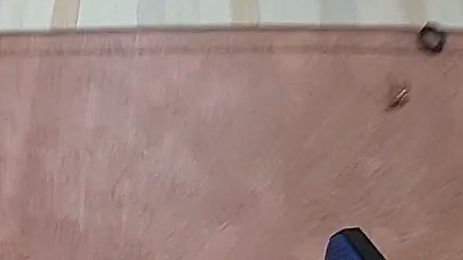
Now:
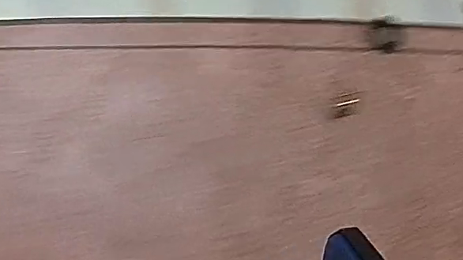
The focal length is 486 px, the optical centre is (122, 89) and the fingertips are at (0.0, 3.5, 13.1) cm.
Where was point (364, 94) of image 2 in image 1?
[413, 90]
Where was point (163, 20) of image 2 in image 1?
[245, 26]
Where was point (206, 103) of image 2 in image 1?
[279, 97]
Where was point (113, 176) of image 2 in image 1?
[199, 159]
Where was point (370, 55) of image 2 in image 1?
[418, 56]
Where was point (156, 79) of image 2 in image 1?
[238, 77]
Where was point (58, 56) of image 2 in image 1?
[155, 58]
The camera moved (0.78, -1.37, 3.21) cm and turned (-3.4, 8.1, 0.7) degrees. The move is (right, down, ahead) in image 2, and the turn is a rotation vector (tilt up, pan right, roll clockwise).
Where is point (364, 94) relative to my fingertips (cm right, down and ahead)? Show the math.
Match in image 1: (413, 90)
Lens distortion: too large to triangulate
Depth ≈ 15.8 cm
Right of the camera ≈ 8.6 cm
Down from the camera ≈ 0.2 cm
Offset = (right, down, depth) − fingertips = (8.6, 0.2, 15.8) − (0.0, 3.5, 13.1) = (8.6, -3.3, 2.7) cm
Would the fingertips close on that exact spot? no
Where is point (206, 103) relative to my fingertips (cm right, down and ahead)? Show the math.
Match in image 1: (279, 97)
Lens distortion: small
Without the rotation = (279, 97) rotated by (3.4, -8.1, -0.7) degrees = (206, 67)
Parallax in y = 67 − 103 = -36 px
Pixels from centre = 67 − 89 = -22 px
Depth = (focal length × move down − pixels from centre × move ahead) / parallax = (486 × (-1.37) − (-22) × 3.21) / (-36) = (-665.82 − (-70.62)) / (-36) = -595.2 / (-36) = 16.5 cm
Right of the camera = (x − centre x) × depth / focal length = (206 − 122) × 16.5 / 486 = 2.9 cm
Down from the camera = (y − centre y) × depth / focal length = (103 − 89) × 16.5 / 486 = 0.5 cm
Offset = (right, down, depth) − fingertips = (2.9, 0.5, 16.5) − (0.0, 3.5, 13.1) = (2.9, -3.0, 3.4) cm
Would the fingertips close on that exact spot? no
